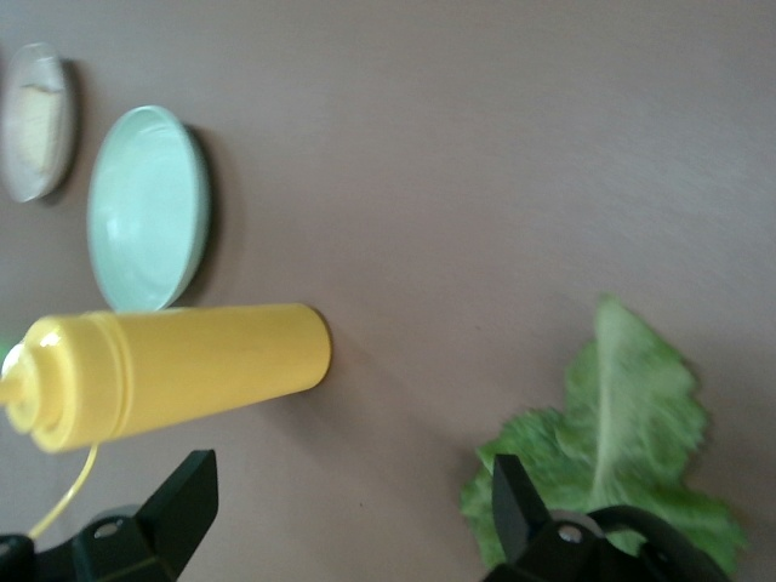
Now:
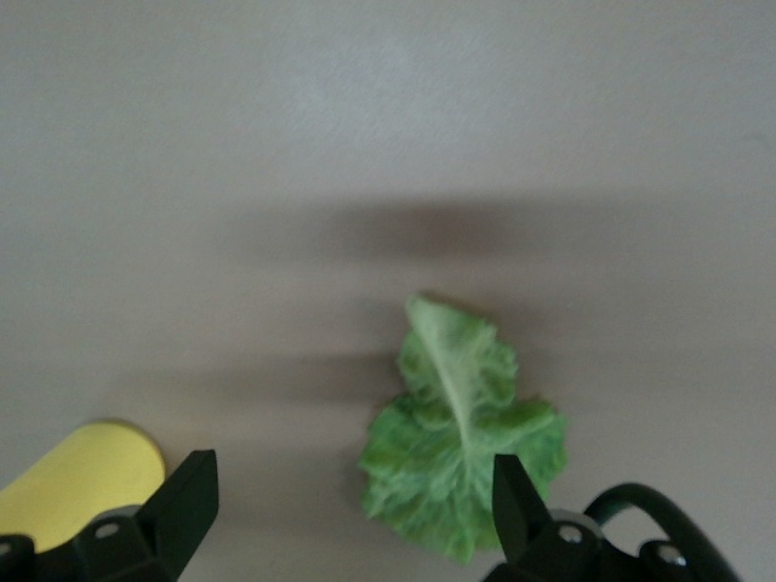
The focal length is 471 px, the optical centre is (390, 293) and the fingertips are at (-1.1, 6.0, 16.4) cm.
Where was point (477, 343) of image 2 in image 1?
[661, 380]
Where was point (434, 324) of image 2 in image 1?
[618, 331]
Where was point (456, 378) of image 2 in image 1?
[616, 406]
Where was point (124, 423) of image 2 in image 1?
[320, 316]
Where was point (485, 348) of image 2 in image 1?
[669, 394]
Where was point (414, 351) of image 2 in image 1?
[586, 363]
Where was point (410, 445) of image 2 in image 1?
[536, 462]
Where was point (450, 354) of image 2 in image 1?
[622, 374]
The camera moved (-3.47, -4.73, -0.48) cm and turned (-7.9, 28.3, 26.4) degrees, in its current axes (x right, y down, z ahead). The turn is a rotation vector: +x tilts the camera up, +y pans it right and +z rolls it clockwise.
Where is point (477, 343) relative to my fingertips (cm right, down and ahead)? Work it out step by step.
Match in image 1: (661, 380)
Lens distortion: small
Corrected for the turn = (661, 380) rotated by (7.9, -28.3, -26.4) degrees = (404, 246)
Disparity in y = 246 - 343 = -97 px
Pixels from centre = 246 - 293 = -47 px
Depth = (focal length * move down - pixels from centre * move ahead) / disparity = (471 * (-4.73) - (-47) * (-0.48)) / (-97) = (-2227.83 - 22.56) / (-97) = -2250.39 / (-97) = 23.2 cm
Right of the camera = (x - centre x) * depth / focal length = (477 - 390) * 23.2 / 471 = 4.3 cm
Down from the camera = (y - centre y) * depth / focal length = (343 - 293) * 23.2 / 471 = 2.5 cm
From the fingertips = (right, down, depth) - fingertips = (4.3, 2.5, 23.2) - (-1.1, 6.0, 16.4) = (5.4, -3.5, 6.8) cm
Would closing now pinch that exact spot? no
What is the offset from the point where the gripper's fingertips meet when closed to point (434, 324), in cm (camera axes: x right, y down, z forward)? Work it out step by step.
Match in image 1: (618, 331)
Lens distortion: small
Corrected for the turn = (618, 331) rotated by (7.9, -28.3, -26.4) degrees = (357, 221)
Disparity in y = 221 - 324 = -103 px
Pixels from centre = 221 - 293 = -72 px
Depth = (focal length * move down - pixels from centre * move ahead) / disparity = (471 * (-4.73) - (-72) * (-0.48)) / (-103) = (-2227.83 - 34.56) / (-103) = -2262.39 / (-103) = 22.0 cm
Right of the camera = (x - centre x) * depth / focal length = (434 - 390) * 22.0 / 471 = 2.1 cm
Down from the camera = (y - centre y) * depth / focal length = (324 - 293) * 22.0 / 471 = 1.4 cm
From the fingertips = (right, down, depth) - fingertips = (2.1, 1.4, 22.0) - (-1.1, 6.0, 16.4) = (3.2, -4.6, 5.6) cm
Would closing now pinch that exact spot? no
